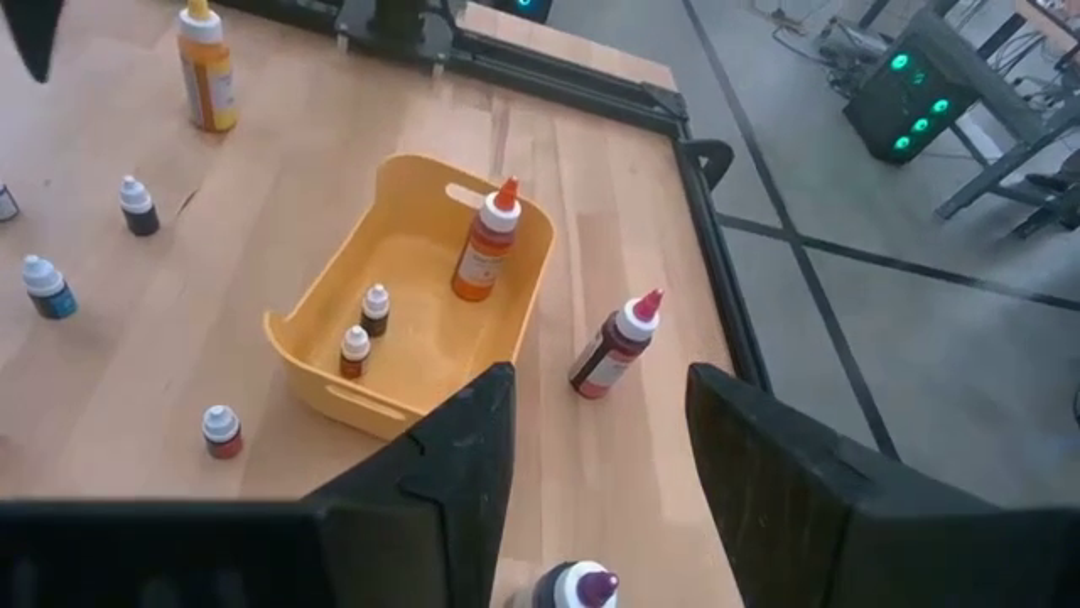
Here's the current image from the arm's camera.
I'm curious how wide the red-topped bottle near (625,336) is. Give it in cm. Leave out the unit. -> 3.3
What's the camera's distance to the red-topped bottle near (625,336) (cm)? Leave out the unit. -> 38.5
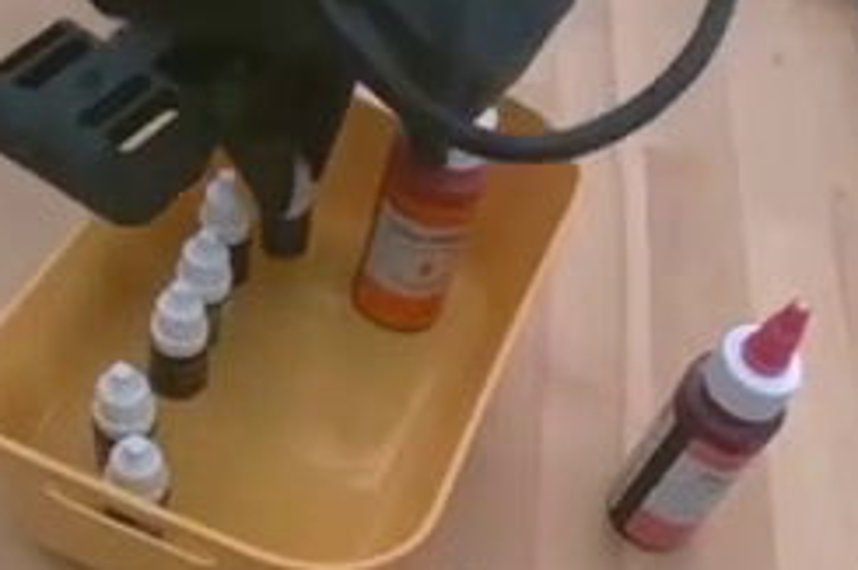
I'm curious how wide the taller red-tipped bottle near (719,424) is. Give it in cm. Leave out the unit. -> 3.2
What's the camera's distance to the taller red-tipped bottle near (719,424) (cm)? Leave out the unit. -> 35.7
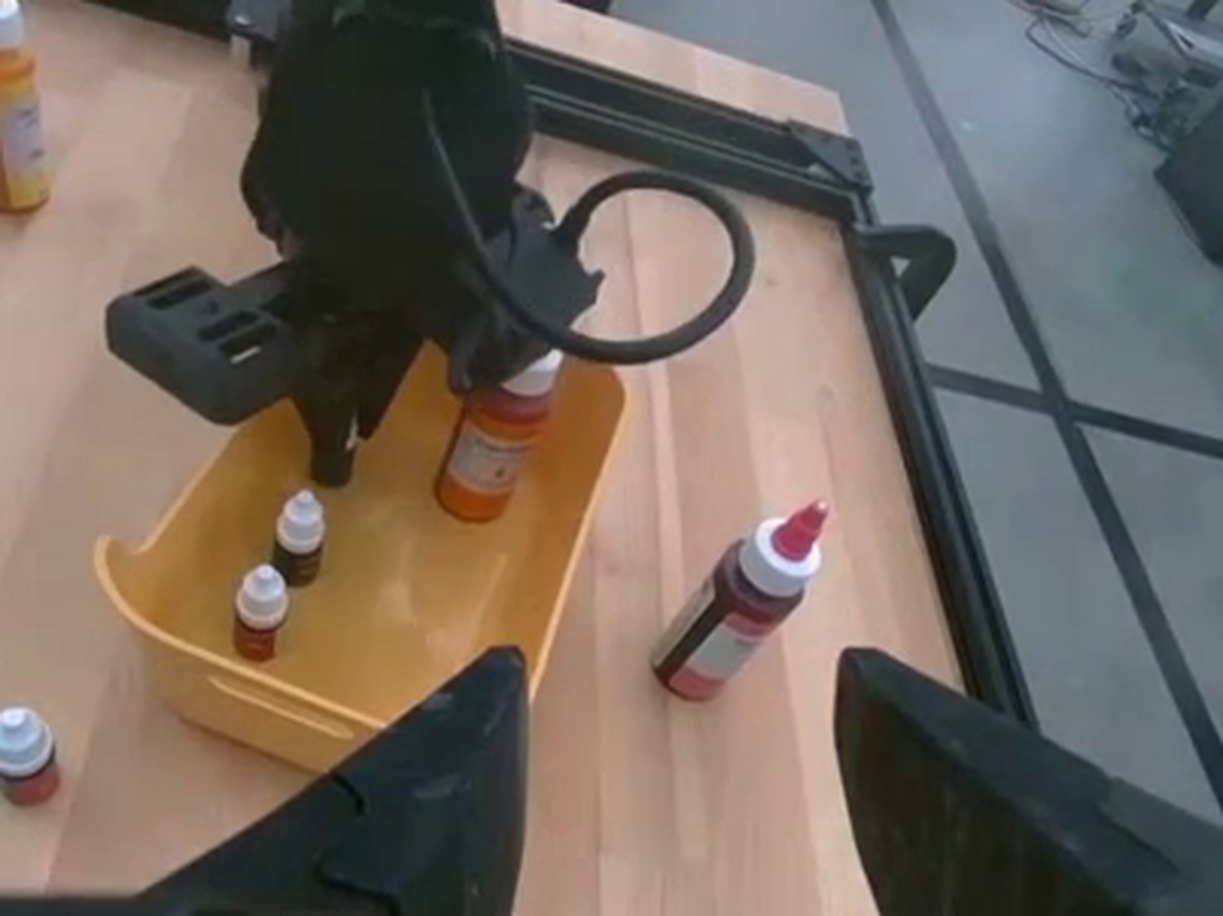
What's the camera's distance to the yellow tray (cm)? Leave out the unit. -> 42.0
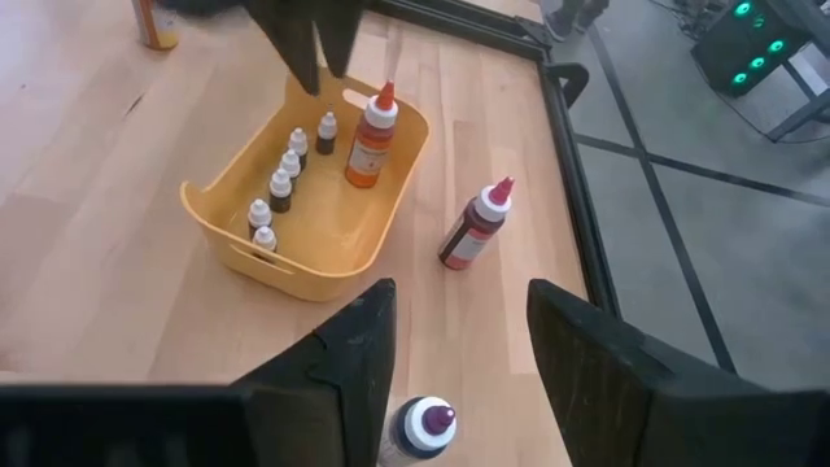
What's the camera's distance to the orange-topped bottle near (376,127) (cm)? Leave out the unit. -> 36.9
